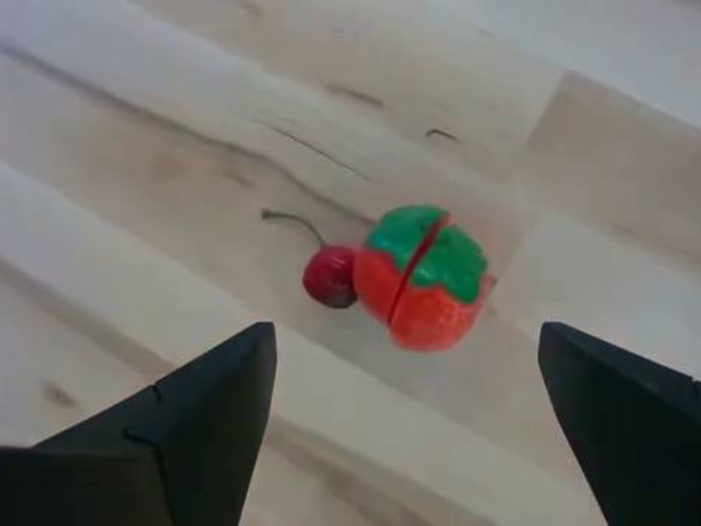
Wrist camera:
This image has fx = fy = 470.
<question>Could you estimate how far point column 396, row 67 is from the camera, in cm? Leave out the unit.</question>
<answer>17.2</answer>
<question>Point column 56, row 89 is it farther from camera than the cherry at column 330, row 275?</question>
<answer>Yes</answer>
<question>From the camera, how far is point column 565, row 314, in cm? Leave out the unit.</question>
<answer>16.8</answer>
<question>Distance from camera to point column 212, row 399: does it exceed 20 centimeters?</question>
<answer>No</answer>
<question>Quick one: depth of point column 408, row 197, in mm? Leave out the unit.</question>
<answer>177</answer>
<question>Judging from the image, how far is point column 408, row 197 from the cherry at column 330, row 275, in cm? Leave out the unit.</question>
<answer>4.1</answer>
